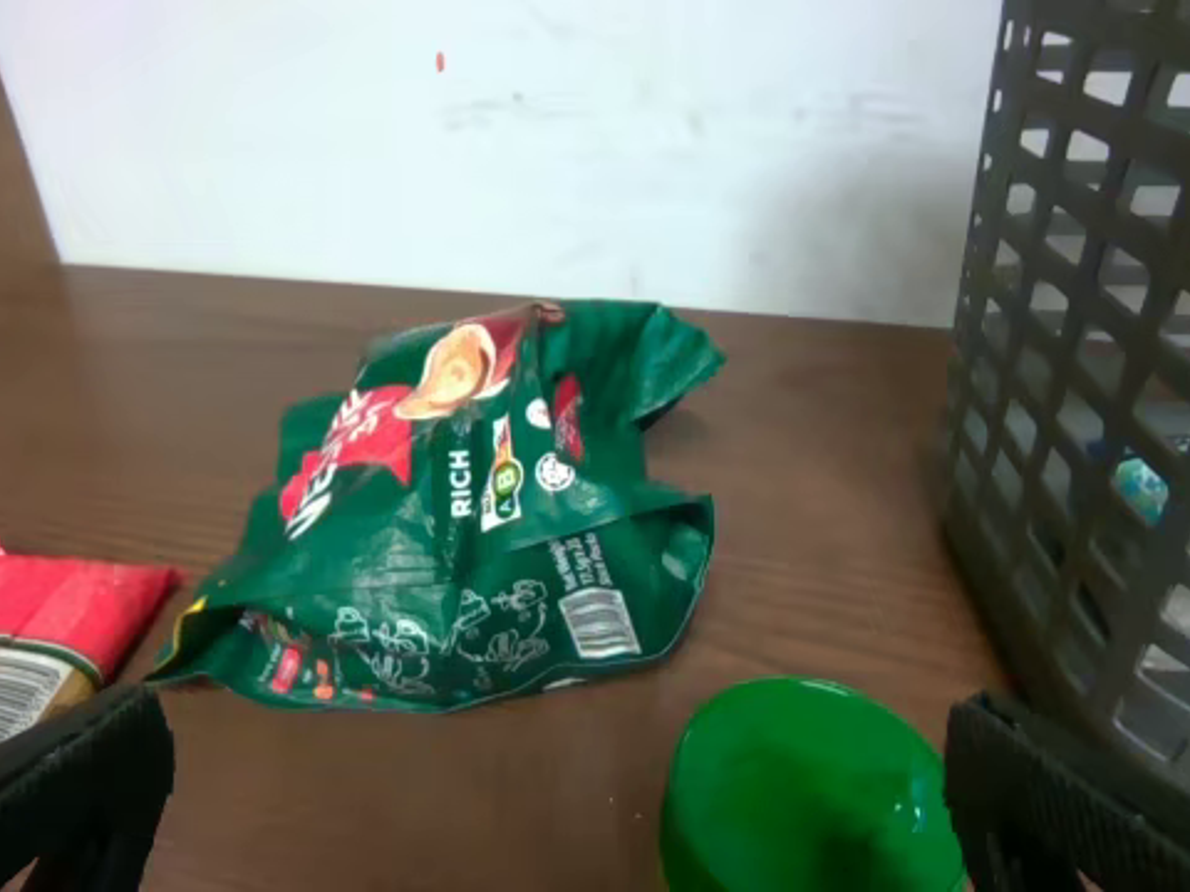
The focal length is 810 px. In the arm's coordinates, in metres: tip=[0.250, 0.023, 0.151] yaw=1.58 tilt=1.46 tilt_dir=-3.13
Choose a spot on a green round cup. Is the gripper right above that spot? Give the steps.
Green round cup: pixel (806, 808)
Spot straight below the gripper: below the image
Error right in the image ≈ 0.058 m
Error up in the image ≈ 0.046 m
Image right, in the arm's axes = (cos(yaw), sin(yaw)) = (cos(1.58), sin(1.58)) = (-0.009, 1.000)
Image up, in the arm's axes = (-sin(yaw), cos(yaw)) = (-1.000, -0.009)
Move = error right × image right + error up × image up = 0.058 × (-0.009, 1.000) + 0.046 × (-1.000, -0.009) = (-0.047, 0.058) m
New position = tip + move = (0.250, 0.023) + (-0.047, 0.058) = (0.203, 0.081) m
Length of the move = √((-0.047)² + 0.058²) = 0.075 m
Lined up (within 0.02 m)? 0.075 ≥ 0.02, so no
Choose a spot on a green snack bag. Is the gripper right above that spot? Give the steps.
Green snack bag: pixel (464, 568)
Spot straight below the gripper: below the image
Error right in the image ≈ -0.030 m
Error up in the image ≈ 0.145 m
Image right, in the arm's axes = (cos(yaw), sin(yaw)) = (cos(1.58), sin(1.58)) = (-0.009, 1.000)
Image up, in the arm's axes = (-sin(yaw), cos(yaw)) = (-1.000, -0.009)
Move = error right × image right + error up × image up = -0.030 × (-0.009, 1.000) + 0.145 × (-1.000, -0.009) = (-0.145, -0.031) m
New position = tip + move = (0.250, 0.023) + (-0.145, -0.031) = (0.105, -0.008) m
Length of the move = √((-0.145)² + (-0.031)²) = 0.148 m
Lined up (within 0.02 m)? 0.148 ≥ 0.02, so no
